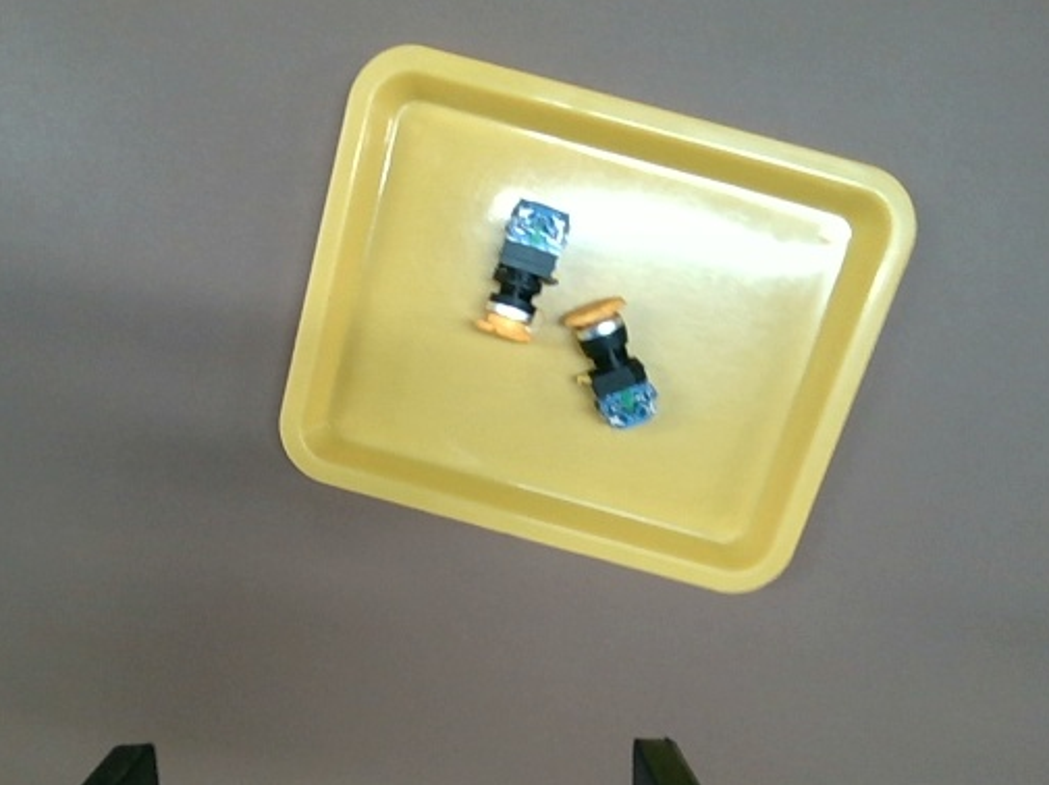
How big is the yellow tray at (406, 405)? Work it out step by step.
True span: about 33.3 cm
Opposite edges: (316, 249), (854, 394)
Span in the image = sqrt((854 - 316)^2 + (394 - 249)^2) = 557 px
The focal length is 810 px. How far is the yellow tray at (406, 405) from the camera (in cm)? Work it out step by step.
Depth = focal length * true span / span in the image = 810 * 33.3 / 557 = 48.4 cm
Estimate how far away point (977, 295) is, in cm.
47.9
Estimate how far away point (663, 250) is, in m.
0.488
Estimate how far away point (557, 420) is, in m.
0.518
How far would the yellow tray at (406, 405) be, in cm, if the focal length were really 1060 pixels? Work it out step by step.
Depth = focal length * true span / span in the image = 1060 * 33.3 / 557 = 63.4 cm
